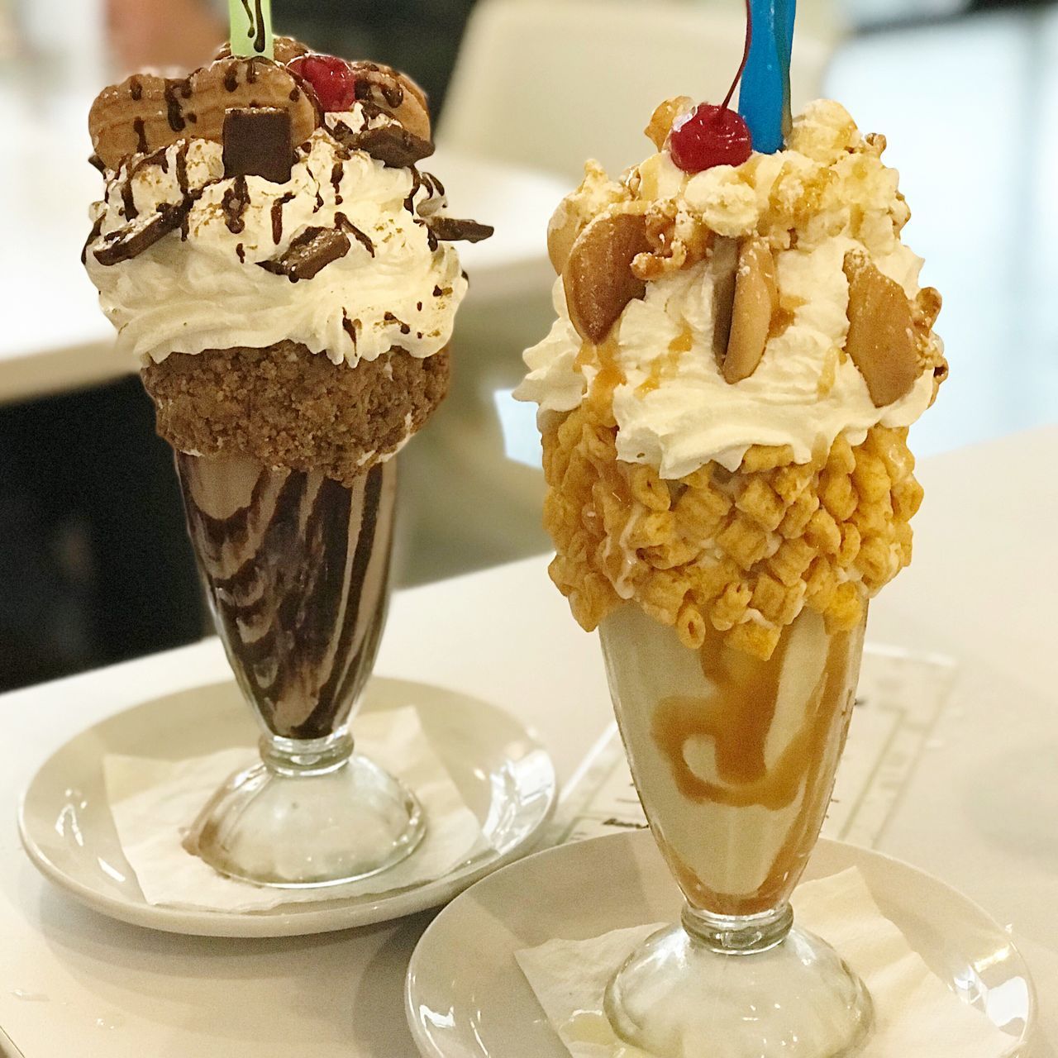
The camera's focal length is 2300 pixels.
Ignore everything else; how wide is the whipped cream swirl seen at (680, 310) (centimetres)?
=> 10.3cm
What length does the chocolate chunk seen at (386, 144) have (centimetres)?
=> 3.0cm
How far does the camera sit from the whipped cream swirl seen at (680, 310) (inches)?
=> 22.7in
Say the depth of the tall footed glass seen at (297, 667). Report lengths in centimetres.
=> 73.7cm
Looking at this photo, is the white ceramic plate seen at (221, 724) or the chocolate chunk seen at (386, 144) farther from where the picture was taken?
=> The white ceramic plate
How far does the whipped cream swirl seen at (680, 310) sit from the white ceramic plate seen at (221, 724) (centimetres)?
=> 31.0cm
